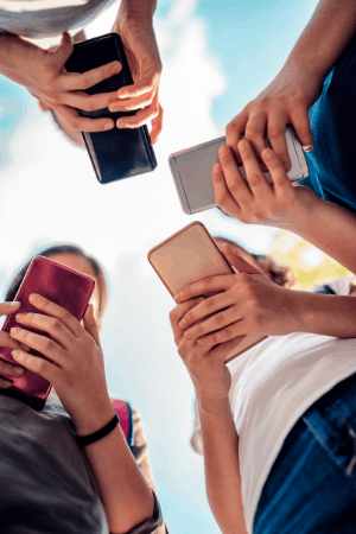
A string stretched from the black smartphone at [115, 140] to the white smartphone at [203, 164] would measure 0.097 meters.
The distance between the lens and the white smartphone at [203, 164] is 0.422 meters.
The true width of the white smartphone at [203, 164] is 0.068 meters.
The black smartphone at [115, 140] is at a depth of 0.443 meters.
